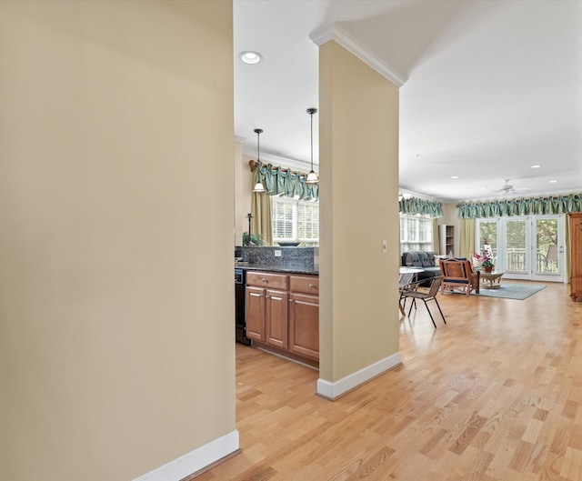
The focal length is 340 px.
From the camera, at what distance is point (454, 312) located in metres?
5.71

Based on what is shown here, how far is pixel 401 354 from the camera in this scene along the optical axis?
3.60 metres

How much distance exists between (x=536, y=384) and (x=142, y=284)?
3.14 m

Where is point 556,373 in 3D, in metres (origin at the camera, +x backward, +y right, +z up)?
(-3.06, 2.38, -1.19)

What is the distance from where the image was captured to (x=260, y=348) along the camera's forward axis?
3805mm

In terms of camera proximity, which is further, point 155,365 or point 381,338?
point 381,338

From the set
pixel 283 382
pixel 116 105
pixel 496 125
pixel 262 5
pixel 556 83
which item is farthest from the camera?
pixel 496 125

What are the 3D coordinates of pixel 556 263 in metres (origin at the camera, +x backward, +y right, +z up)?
(-10.20, 7.93, -0.68)

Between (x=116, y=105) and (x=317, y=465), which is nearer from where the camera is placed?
(x=116, y=105)

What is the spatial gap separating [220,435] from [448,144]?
547 cm

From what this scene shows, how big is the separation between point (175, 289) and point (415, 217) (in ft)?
33.9

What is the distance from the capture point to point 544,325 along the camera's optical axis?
487cm

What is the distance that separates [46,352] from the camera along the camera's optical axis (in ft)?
4.37

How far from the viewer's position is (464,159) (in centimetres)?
661

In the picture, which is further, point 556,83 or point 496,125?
point 496,125

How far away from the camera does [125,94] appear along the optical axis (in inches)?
60.5

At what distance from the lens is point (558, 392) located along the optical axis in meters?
2.67

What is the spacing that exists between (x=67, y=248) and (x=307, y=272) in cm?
203

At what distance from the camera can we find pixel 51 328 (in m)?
1.34

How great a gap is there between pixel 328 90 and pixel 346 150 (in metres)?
0.47

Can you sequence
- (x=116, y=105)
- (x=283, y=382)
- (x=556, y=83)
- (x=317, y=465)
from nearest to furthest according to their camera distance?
(x=116, y=105)
(x=317, y=465)
(x=283, y=382)
(x=556, y=83)

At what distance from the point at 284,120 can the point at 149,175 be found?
3189 millimetres

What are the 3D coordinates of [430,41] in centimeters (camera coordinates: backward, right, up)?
(-277, 113, 161)
